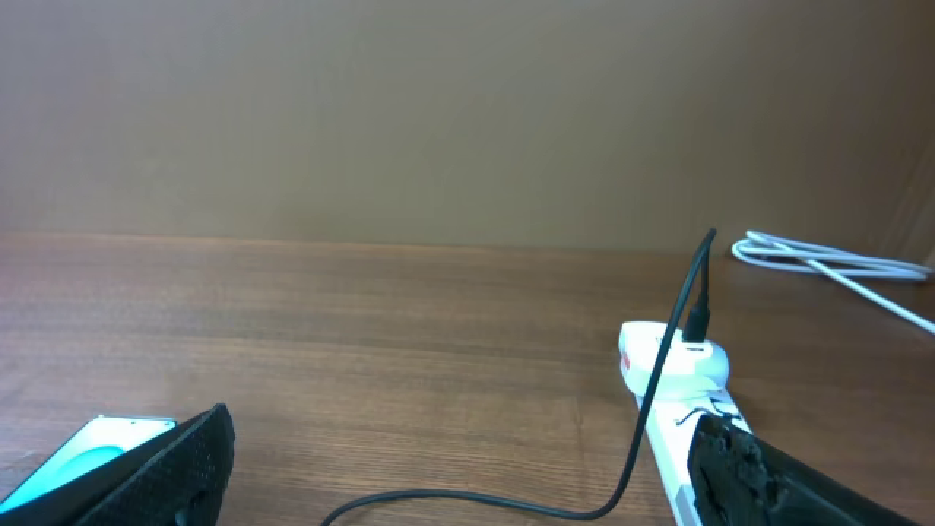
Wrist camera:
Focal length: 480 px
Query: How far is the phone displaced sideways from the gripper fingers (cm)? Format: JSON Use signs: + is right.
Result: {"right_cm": -24.7}
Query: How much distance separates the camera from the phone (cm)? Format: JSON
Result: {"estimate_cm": 32.5}
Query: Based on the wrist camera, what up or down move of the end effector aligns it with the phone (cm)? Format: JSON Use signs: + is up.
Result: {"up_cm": -17.4}
